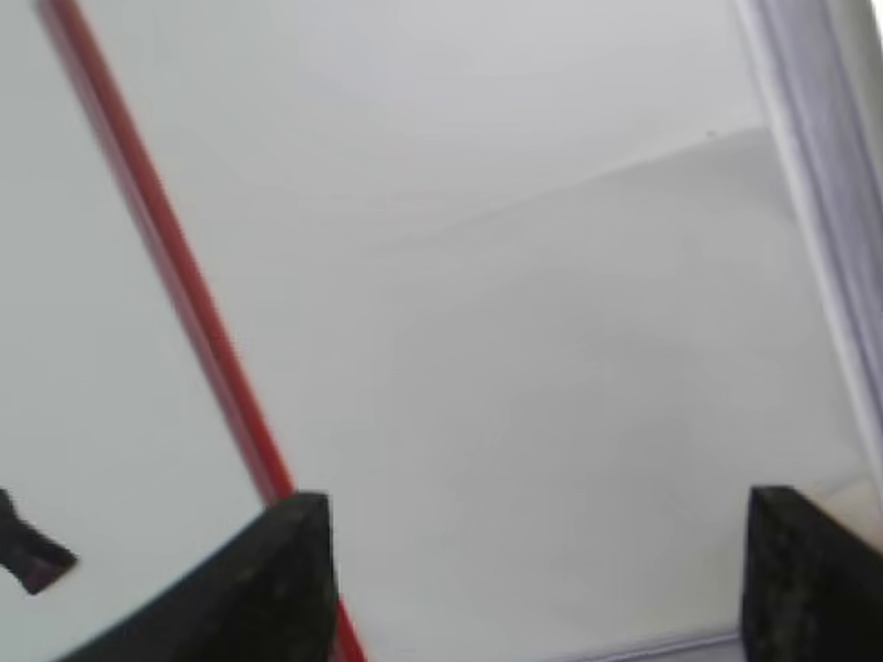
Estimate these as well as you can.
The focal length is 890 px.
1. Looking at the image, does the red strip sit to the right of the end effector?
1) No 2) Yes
1) No
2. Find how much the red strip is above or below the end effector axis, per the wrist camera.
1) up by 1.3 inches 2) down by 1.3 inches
1) up by 1.3 inches
